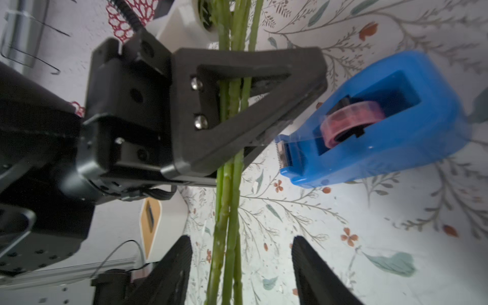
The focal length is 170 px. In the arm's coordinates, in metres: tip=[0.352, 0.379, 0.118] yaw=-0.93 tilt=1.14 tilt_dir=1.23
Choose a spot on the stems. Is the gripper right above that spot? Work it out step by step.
Stems: at (226, 211)
Going straight down, the gripper lands at: (243, 246)
Error right in the image ≈ 0.000 m
Error up in the image ≈ 0.016 m
Image right, in the arm's axes = (cos(yaw), sin(yaw)) = (cos(-0.93), sin(-0.93)) = (0.598, -0.802)
Image up, in the arm's axes = (-sin(yaw), cos(yaw)) = (0.802, 0.598)
Move = error right × image right + error up × image up = 0.000 × (0.598, -0.802) + 0.016 × (0.802, 0.598) = (0.013, 0.010) m
Target = tip + move = (0.352, 0.379) + (0.013, 0.010) = (0.365, 0.389) m
Distance to move = √(0.013² + 0.010²) = 0.016 m
Lined up (within 0.02 m)? 0.016 < 0.02, so yes
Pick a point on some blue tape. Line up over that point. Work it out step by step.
Blue tape: at (395, 148)
Going straight down, the gripper lands at: (243, 246)
Error right in the image ≈ 0.069 m
Error up in the image ≈ 0.049 m
Image right, in the arm's axes = (cos(yaw), sin(yaw)) = (cos(-0.93), sin(-0.93)) = (0.598, -0.802)
Image up, in the arm's axes = (-sin(yaw), cos(yaw)) = (0.802, 0.598)
Move = error right × image right + error up × image up = 0.069 × (0.598, -0.802) + 0.049 × (0.802, 0.598) = (0.081, -0.026) m
Target = tip + move = (0.352, 0.379) + (0.081, -0.026) = (0.433, 0.353) m
Distance to move = √(0.081² + (-0.026)²) = 0.085 m
Lined up already (within 0.02 m)? 0.085 ≥ 0.02, so no
